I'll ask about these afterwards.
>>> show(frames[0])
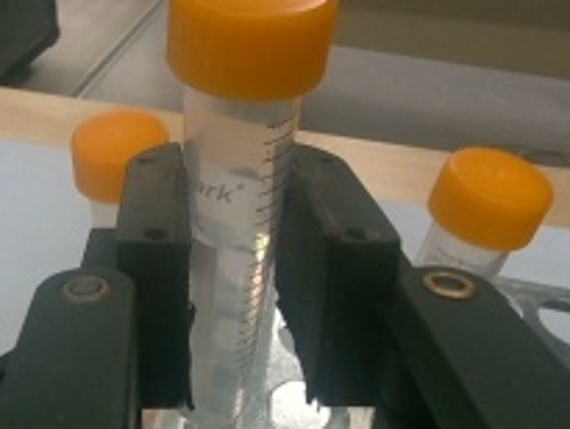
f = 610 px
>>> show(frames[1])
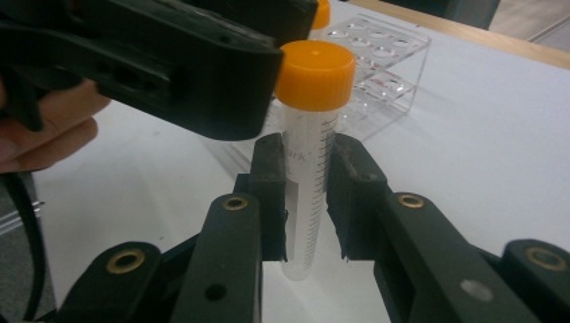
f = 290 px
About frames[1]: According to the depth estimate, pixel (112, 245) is 20 cm from the camera.
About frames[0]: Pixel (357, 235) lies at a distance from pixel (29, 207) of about 26 cm.
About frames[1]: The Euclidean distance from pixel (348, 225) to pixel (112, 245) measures 19 cm.
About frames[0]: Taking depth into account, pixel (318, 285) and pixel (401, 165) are 35 cm apart.
